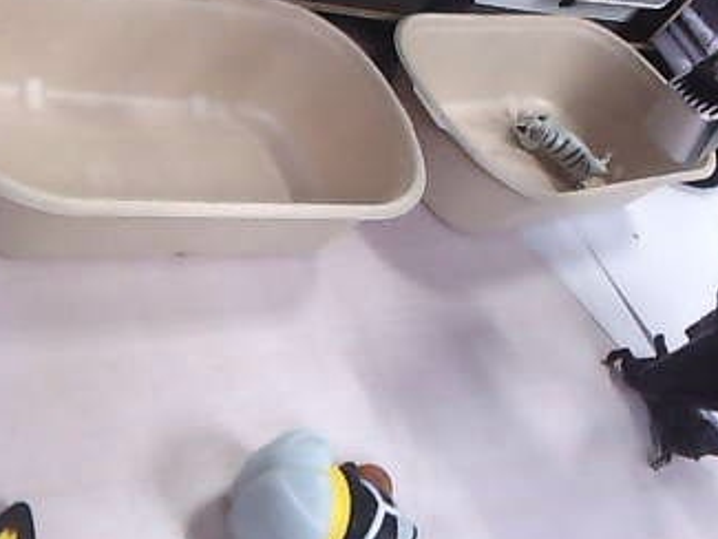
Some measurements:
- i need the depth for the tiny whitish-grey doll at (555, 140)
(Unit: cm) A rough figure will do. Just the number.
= 51
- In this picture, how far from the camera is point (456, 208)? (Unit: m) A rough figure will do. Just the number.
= 0.43
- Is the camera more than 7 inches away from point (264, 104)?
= yes
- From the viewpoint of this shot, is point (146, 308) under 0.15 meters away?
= no
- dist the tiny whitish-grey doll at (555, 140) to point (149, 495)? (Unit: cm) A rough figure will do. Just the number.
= 29
